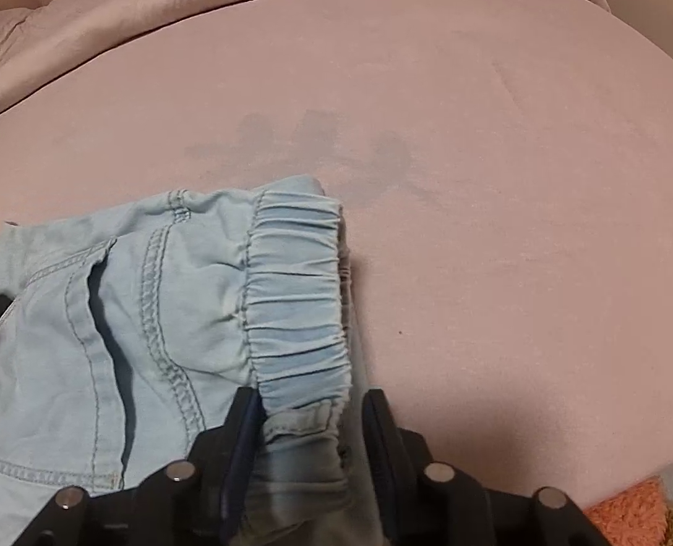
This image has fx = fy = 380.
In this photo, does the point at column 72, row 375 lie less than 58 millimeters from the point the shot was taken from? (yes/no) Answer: no
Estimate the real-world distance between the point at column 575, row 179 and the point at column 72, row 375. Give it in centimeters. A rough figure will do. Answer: 29 centimeters
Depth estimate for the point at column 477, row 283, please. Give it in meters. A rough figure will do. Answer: 0.17 meters
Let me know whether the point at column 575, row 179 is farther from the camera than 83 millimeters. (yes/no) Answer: yes
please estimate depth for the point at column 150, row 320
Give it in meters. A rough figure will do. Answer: 0.13 meters
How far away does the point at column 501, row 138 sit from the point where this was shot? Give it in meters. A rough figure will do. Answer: 0.22 meters
